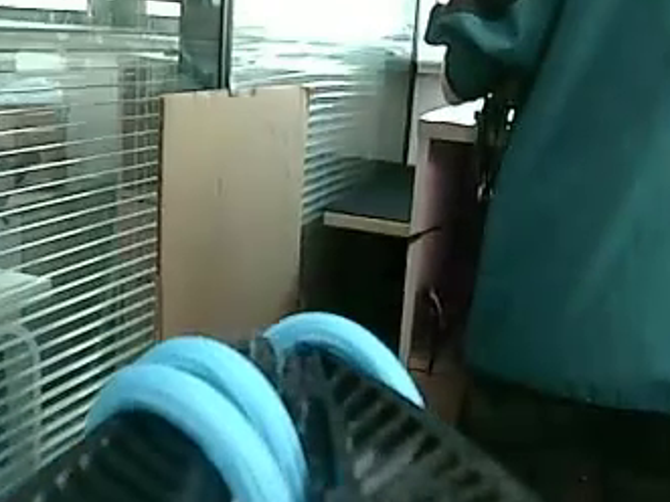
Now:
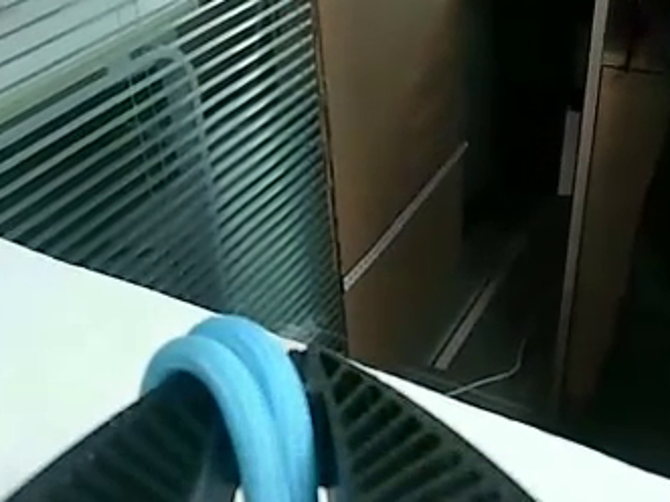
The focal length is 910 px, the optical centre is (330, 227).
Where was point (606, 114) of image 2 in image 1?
hidden
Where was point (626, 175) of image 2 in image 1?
hidden
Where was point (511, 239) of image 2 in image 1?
out of view
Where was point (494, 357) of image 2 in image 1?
out of view
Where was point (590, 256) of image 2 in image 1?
out of view
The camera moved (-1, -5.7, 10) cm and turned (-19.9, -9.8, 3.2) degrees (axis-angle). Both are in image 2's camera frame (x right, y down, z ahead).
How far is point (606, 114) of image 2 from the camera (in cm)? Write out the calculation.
In image 1: hidden, so can't triangulate
Depth ≈ 127.7 cm
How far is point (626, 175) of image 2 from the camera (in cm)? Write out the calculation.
In image 1: hidden, so can't triangulate
Depth ≈ 131.5 cm
